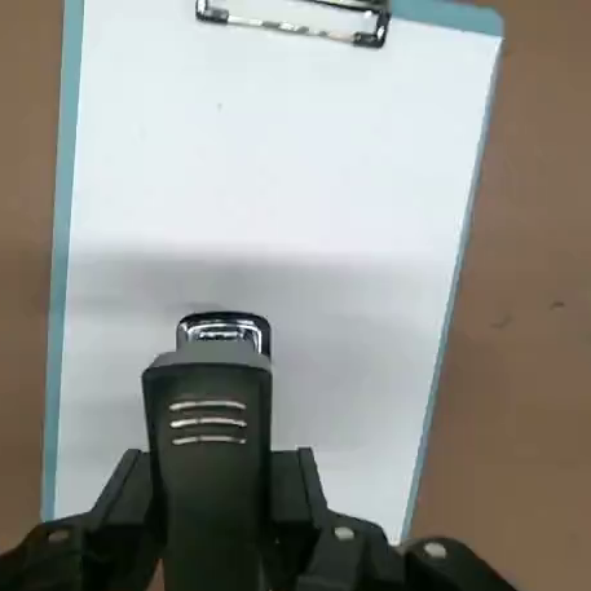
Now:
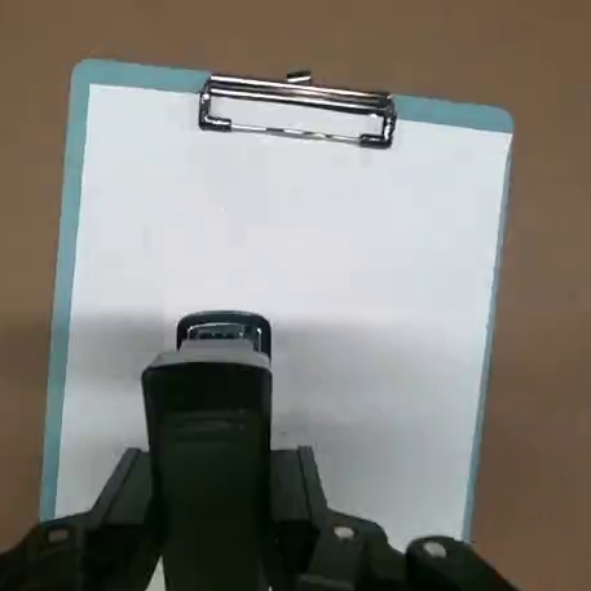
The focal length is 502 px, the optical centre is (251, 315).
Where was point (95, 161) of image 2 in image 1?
[92, 55]
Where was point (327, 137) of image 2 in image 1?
[322, 35]
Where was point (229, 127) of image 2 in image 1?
[226, 20]
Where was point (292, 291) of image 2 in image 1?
[284, 190]
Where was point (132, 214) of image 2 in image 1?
[130, 110]
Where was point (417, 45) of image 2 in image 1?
out of view
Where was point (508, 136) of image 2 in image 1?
[498, 40]
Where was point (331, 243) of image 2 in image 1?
[322, 144]
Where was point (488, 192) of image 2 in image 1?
[474, 96]
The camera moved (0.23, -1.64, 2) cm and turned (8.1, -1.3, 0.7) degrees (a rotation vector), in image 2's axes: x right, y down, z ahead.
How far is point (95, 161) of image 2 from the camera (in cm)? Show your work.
In image 1: (92, 55)
Lens distortion: small
Corrected for the turn = (92, 55) rotated by (-8.1, 1.3, -0.7) degrees = (111, 142)
Shift in y = 142 - 161 = -19 px
Pixels from centre = 142 - 315 = -173 px
Depth = (focal length * move down - pixels from centre * move ahead) / shift = (502 * (-1.64) - (-173) * 2) / (-19) = (-823.28 - (-346)) / (-19) = -477.28 / (-19) = 25.1 cm
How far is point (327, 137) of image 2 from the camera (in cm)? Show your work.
In image 1: (322, 35)
Lens distortion: small
Corrected for the turn = (322, 35) rotated by (-8.1, 1.3, -0.7) degrees = (326, 120)
Shift in y = 120 - 137 = -17 px
Pixels from centre = 120 - 315 = -195 px
Depth = (focal length * move down - pixels from centre * move ahead) / shift = (502 * (-1.64) - (-195) * 2) / (-17) = (-823.28 - (-390)) / (-17) = -433.28 / (-17) = 25.5 cm
